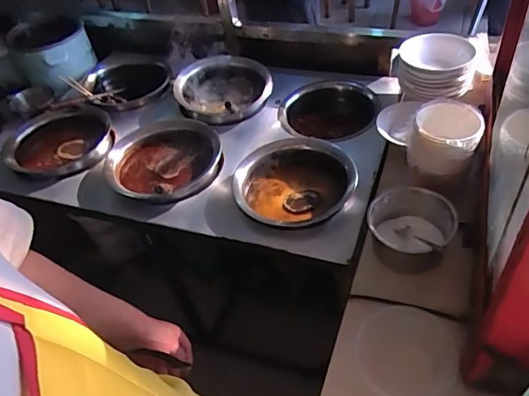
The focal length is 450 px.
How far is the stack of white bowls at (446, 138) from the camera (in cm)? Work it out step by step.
Edges: (409, 138), (482, 137)
Physical size ≈ 14.2 cm
Size in the image = √((482 − 409)² + (138 − 137)²) = 73 px
Distance from the camera = focal length × physical size ÷ size in the image = 450 × 14.2 ÷ 73 = 87.5 cm
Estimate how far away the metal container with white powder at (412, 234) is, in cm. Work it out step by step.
Edges: (367, 224), (458, 224)
Physical size ≈ 16.8 cm
Size in the image = 458 − 367 = 91 px
Distance from the camera = focal length × physical size ÷ size in the image = 450 × 16.8 ÷ 91 = 83.1 cm
